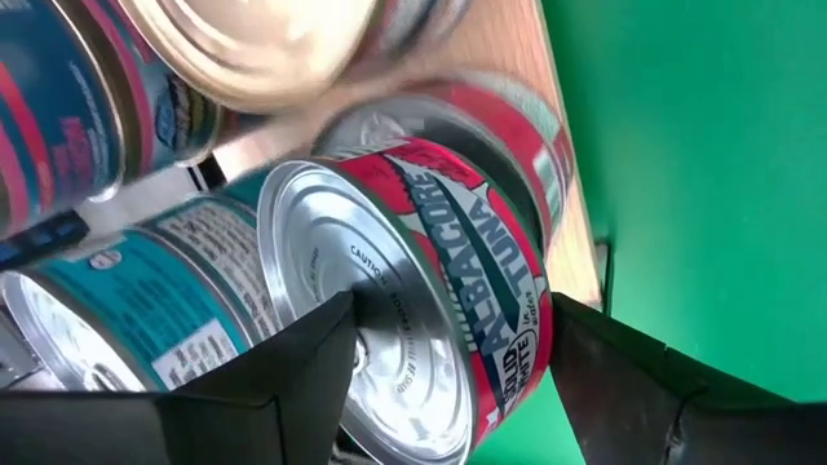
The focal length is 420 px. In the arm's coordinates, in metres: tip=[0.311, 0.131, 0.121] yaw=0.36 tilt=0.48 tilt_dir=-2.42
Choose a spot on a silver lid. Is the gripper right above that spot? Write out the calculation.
Silver lid: pixel (375, 349)
Going straight down, the gripper lands at: (455, 308)
Error right in the picture ≈ -0.015 m
Error up in the picture ≈ -0.005 m
Picture right, in the arm's axes = (cos(yaw), sin(yaw)) = (cos(0.36), sin(0.36)) = (0.936, 0.352)
Picture up, in the arm's axes = (-sin(yaw), cos(yaw)) = (-0.352, 0.936)
Move = error right × picture right + error up × picture up = -0.015 × (0.936, 0.352) + (-0.005) × (-0.352, 0.936) = (-0.012, -0.010) m
New position = tip + move = (0.311, 0.131) + (-0.012, -0.010) = (0.299, 0.121) m
Length of the move = √((-0.012)² + (-0.010)²) = 0.016 m
Lined up (within 0.02 m)? 0.016 < 0.02, so yes
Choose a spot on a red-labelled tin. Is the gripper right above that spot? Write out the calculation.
Red-labelled tin: pixel (478, 258)
Going straight down, the gripper lands at: (455, 308)
Error right in the picture ≈ 0.008 m
Error up in the picture ≈ 0.023 m
Picture right, in the arm's axes = (cos(yaw), sin(yaw)) = (cos(0.36), sin(0.36)) = (0.936, 0.352)
Picture up, in the arm's axes = (-sin(yaw), cos(yaw)) = (-0.352, 0.936)
Move = error right × picture right + error up × picture up = 0.008 × (0.936, 0.352) + 0.023 × (-0.352, 0.936) = (-0.001, 0.024) m
New position = tip + move = (0.311, 0.131) + (-0.001, 0.024) = (0.310, 0.155) m
Length of the move = √((-0.001)² + 0.024²) = 0.024 m
Lined up (within 0.02 m)? 0.024 ≥ 0.02, so no
